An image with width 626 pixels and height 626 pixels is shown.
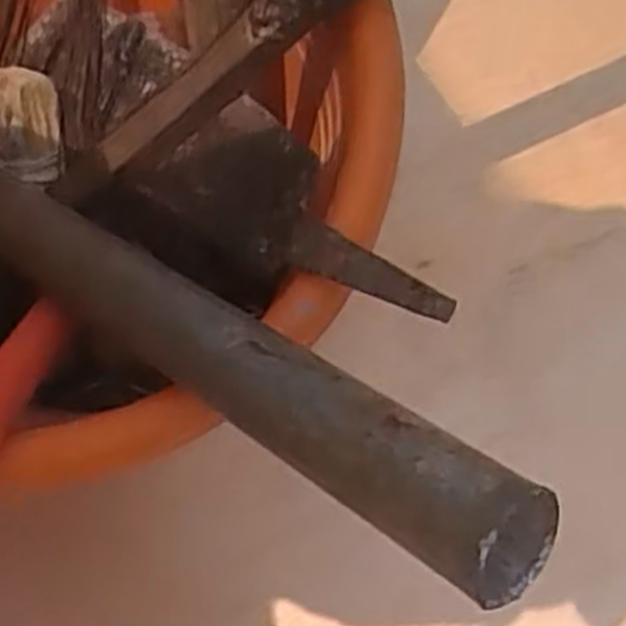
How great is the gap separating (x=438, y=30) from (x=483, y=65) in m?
0.030

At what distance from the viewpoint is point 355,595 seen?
16.83 inches

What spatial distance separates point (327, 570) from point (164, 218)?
184 millimetres

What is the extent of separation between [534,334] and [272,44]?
0.208m

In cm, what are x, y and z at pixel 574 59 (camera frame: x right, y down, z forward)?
(13.9, -13.4, 49.6)

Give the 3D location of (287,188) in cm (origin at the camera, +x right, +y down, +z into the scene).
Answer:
(-0.8, -3.8, 29.6)

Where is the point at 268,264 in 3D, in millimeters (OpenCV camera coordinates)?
(-13, -15, 301)

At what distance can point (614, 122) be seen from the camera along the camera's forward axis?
486 mm

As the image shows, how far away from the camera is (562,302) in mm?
458

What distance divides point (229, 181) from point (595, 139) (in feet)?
0.816

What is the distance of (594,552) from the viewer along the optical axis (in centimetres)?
42.5

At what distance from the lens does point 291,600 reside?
428 mm

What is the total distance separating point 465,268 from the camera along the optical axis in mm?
464

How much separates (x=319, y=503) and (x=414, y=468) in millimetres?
231

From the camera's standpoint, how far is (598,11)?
498mm

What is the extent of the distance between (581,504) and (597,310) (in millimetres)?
94

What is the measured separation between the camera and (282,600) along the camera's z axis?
427mm

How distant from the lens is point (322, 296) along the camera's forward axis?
11.41 inches
